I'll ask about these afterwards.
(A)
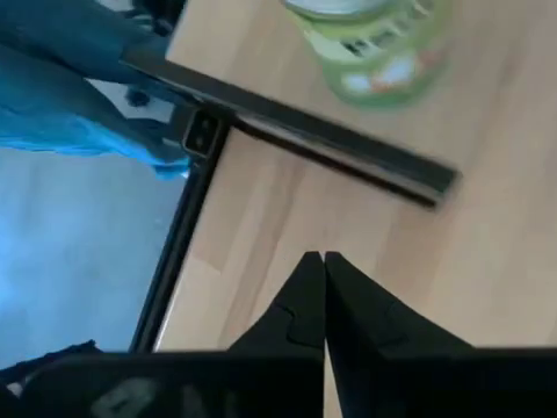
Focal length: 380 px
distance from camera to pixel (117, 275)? Around 146.4 cm.
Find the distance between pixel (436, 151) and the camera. Depth: 32.6 cm.
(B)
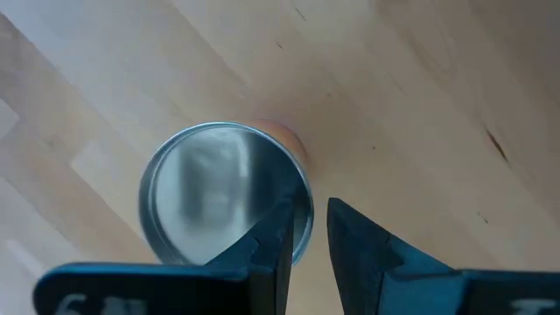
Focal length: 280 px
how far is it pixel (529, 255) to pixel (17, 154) Straight line: 39.3 cm.
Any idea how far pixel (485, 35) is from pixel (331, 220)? Best guess: 17.6 cm.
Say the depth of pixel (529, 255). Around 19.9 cm.
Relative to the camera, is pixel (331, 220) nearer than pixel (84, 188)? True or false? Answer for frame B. true
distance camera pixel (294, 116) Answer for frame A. It's about 18.5 cm away.
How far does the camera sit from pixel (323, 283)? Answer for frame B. Roughly 21.5 cm.
